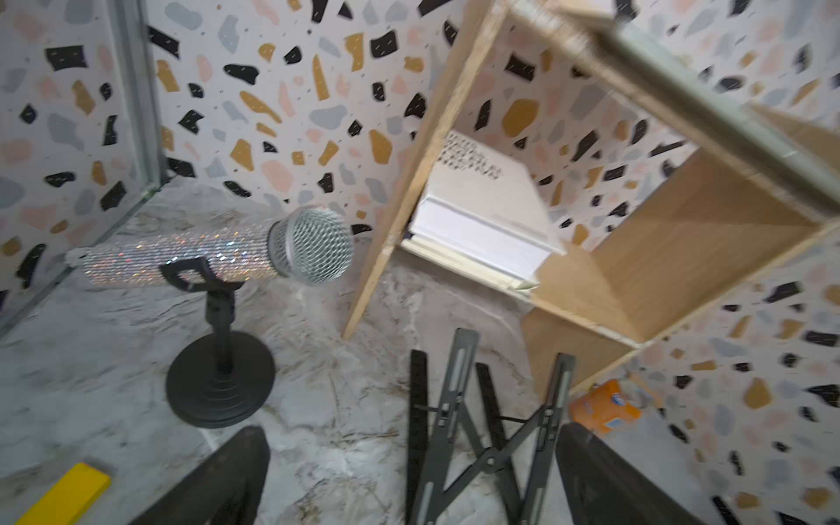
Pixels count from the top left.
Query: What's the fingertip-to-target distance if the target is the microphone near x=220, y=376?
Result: 34.0cm
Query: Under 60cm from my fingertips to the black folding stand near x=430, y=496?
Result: yes
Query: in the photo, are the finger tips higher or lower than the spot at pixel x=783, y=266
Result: lower
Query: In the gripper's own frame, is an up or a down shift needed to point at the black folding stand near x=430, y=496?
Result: down
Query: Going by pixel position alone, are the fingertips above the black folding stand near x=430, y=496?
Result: yes
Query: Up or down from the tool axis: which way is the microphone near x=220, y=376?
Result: down
